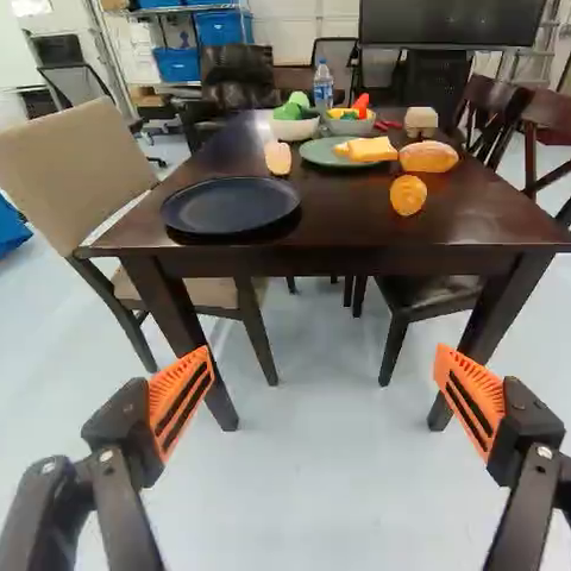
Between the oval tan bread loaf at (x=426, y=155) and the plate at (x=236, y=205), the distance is 45 cm.
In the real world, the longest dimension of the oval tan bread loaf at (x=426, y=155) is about 13 cm.
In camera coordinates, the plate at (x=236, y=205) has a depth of 54 cm.
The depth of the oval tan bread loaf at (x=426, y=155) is 66 cm.
